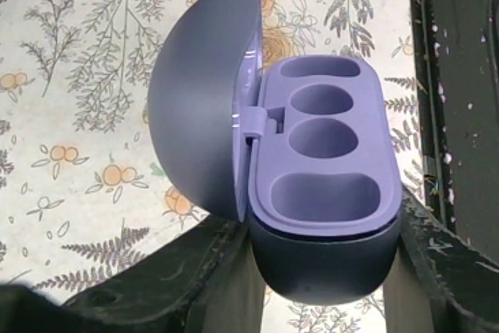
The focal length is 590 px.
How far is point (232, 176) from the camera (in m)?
0.098
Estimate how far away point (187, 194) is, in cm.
9.9
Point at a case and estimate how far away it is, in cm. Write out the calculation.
Position in the image: (271, 139)
Opposite edges: (175, 25), (394, 253)
Apparent size = √((394 − 175)² + (253 − 25)²) = 316 px
True size ≈ 5.7 cm
Depth = focal length × true size ÷ apparent size = 590 × 5.7 ÷ 316 = 10.6 cm
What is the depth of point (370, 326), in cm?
34.4
